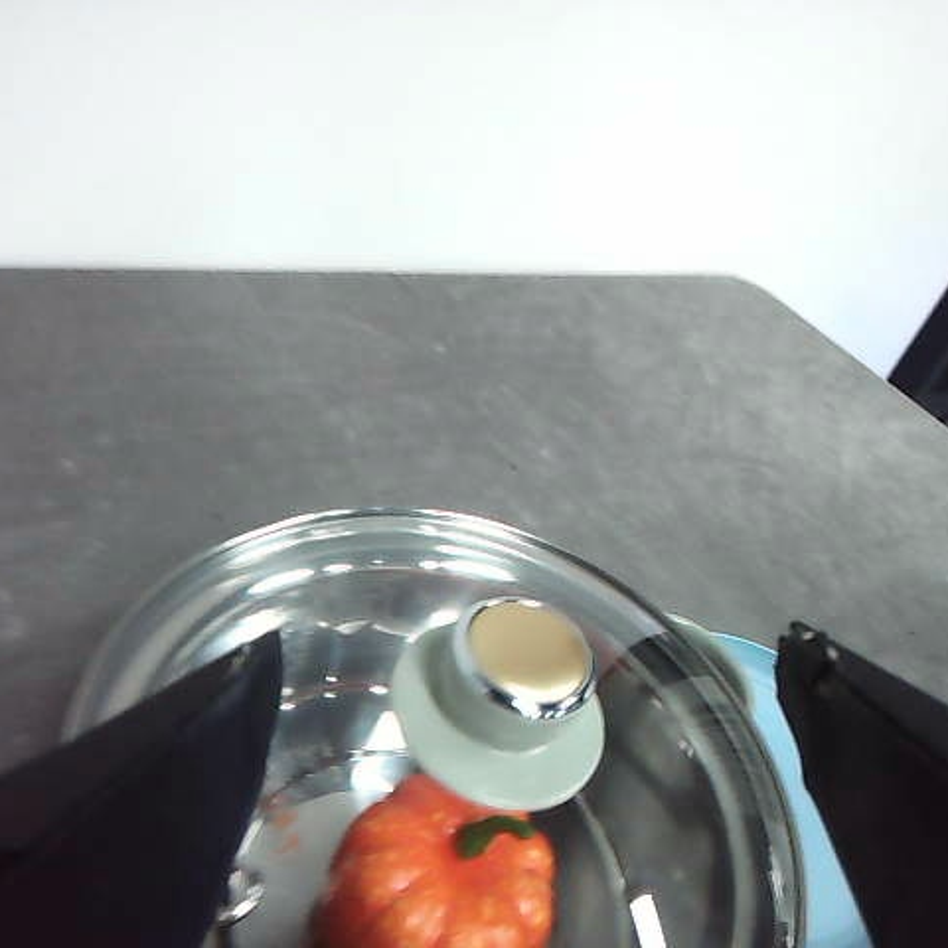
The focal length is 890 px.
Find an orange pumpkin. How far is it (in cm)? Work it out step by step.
Pixel: (437, 877)
Endpoints: (332, 861), (555, 861)
Apparent size = 555 - 332 = 223 px
True size ≈ 7.8 cm
Depth = focal length · true size / apparent size = 890 · 7.8 / 223 = 31.1 cm
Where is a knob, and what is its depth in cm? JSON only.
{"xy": [520, 682], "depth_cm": 26.2}
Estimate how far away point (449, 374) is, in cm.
75.6
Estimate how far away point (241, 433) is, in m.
0.609
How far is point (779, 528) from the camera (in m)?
0.743
